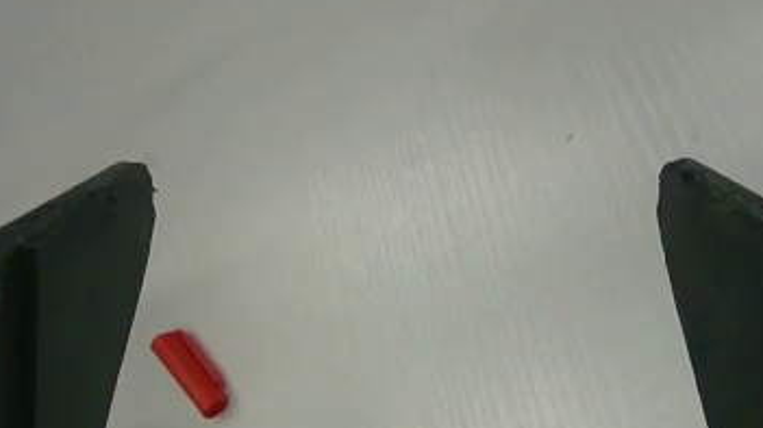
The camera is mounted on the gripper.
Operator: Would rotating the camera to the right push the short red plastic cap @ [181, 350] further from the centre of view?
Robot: Yes.
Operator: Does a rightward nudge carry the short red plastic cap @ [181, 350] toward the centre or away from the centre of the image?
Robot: Toward the centre.
